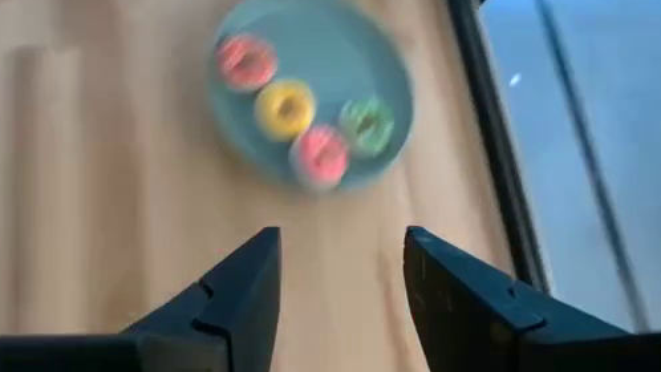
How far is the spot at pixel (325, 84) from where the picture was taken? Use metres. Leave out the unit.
0.382
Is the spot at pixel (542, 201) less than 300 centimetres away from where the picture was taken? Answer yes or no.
Yes.
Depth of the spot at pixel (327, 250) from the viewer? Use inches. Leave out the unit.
13.7
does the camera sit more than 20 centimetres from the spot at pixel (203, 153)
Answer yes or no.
Yes.
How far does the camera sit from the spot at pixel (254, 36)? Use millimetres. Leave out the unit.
363
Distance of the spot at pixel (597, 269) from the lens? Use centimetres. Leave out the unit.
164.8
